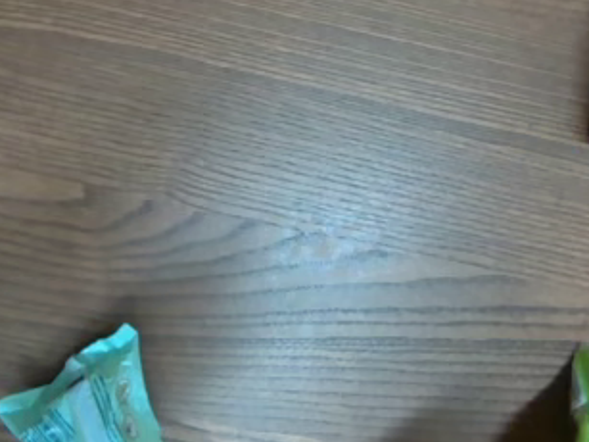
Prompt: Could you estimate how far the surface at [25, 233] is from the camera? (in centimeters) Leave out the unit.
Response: 35.6

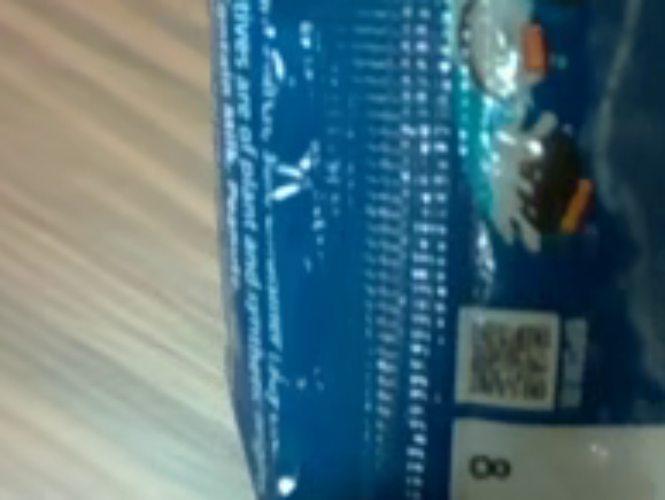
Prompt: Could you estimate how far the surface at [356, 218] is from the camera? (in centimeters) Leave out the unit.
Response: 6.9

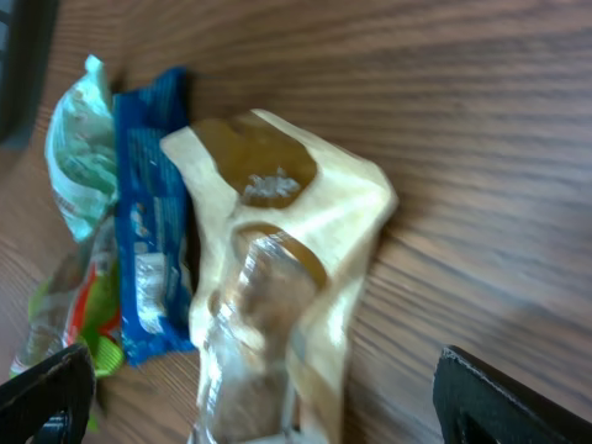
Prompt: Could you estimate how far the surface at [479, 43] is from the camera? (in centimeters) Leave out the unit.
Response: 17.3

